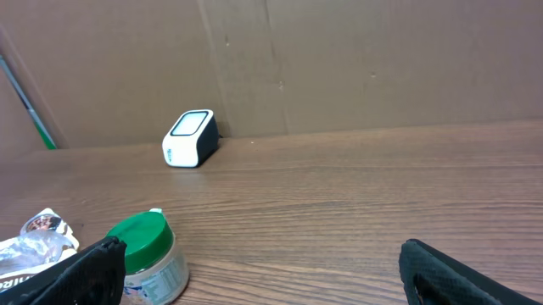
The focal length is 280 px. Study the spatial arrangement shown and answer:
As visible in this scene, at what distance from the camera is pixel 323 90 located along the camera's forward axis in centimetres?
58.1

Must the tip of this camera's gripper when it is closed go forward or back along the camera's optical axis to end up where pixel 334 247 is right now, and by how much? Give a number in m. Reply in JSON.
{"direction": "forward", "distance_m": 0.228}

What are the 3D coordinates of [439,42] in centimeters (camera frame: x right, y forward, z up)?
(30.2, 48.5, 19.4)

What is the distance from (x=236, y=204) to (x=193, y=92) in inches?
13.96

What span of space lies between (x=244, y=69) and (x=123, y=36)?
314 millimetres

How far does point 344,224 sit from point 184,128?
399mm

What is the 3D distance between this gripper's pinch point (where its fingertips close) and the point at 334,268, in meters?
0.234

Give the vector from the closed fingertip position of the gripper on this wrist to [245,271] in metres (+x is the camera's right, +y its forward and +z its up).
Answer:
(-0.027, 0.221, -0.104)

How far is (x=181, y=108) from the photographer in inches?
27.79

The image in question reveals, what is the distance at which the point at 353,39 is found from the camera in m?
0.519

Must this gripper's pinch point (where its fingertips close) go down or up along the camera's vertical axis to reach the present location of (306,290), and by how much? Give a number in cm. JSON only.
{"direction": "down", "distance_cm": 10.8}

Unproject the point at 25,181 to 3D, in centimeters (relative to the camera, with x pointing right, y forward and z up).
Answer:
(-61.6, 68.8, -7.7)

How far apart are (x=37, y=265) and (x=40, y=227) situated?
7.3 centimetres

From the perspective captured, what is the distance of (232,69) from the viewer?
2.022ft

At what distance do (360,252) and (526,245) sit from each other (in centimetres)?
16.5

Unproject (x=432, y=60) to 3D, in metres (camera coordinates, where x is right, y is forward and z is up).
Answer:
(0.300, 0.501, 0.167)

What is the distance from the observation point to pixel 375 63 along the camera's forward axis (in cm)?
52.9

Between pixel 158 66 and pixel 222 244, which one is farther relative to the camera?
pixel 158 66

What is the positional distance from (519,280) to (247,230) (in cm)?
29.0

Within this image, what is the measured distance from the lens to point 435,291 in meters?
0.077

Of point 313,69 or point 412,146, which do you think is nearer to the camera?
point 412,146

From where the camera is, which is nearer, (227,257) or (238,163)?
(227,257)

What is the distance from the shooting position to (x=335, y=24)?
516 millimetres

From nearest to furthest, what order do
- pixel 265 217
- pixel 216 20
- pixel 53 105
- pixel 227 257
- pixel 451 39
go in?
pixel 227 257
pixel 265 217
pixel 451 39
pixel 216 20
pixel 53 105

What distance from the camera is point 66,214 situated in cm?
50.3

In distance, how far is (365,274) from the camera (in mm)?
285

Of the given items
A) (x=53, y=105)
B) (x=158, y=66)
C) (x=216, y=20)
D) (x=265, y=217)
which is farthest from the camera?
(x=53, y=105)
